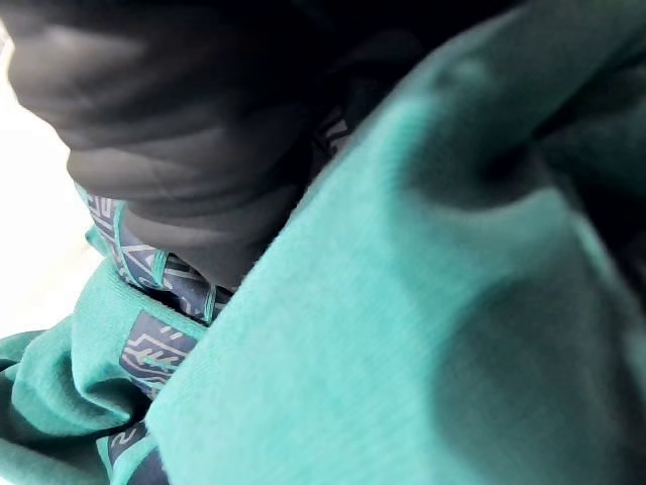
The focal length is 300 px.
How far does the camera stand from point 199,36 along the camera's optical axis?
6.9 centimetres

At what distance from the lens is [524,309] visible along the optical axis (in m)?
0.051

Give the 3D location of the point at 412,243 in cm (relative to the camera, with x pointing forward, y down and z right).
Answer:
(4.9, -0.2, 1.6)

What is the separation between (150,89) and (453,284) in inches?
3.14

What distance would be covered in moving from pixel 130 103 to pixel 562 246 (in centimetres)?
9.9

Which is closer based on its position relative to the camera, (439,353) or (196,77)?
(439,353)

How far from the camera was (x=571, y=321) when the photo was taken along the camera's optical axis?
5.2cm

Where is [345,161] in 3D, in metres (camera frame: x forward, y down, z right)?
(0.062, -0.019, 0.006)

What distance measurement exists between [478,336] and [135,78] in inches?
3.55

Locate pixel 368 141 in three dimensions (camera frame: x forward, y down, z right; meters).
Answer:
(0.058, -0.021, 0.010)

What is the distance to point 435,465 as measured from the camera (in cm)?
4.2

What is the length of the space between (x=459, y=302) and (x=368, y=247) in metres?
0.017

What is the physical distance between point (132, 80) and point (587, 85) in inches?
4.02

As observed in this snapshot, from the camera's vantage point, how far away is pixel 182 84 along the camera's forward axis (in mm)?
73

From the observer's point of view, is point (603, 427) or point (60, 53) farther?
point (60, 53)

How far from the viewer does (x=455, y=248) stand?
0.050m

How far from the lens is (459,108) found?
5.7 cm

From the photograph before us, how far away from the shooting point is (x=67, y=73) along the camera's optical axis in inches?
2.83

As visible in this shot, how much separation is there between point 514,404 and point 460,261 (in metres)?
0.023

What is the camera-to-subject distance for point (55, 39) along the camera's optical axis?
6.8 cm

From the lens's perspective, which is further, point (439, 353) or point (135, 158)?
point (135, 158)
